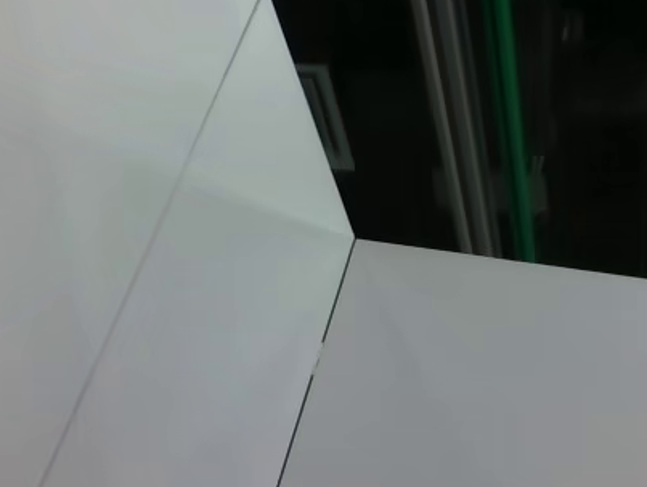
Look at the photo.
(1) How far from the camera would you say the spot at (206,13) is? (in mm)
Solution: 734 mm.
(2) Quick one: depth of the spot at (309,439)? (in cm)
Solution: 98.1 cm.
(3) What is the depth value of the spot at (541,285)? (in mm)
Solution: 1099 mm.
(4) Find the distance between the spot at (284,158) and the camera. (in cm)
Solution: 90.5 cm.
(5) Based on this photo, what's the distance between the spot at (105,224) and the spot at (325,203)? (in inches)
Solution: 16.2 in.
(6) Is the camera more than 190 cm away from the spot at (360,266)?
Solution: No.
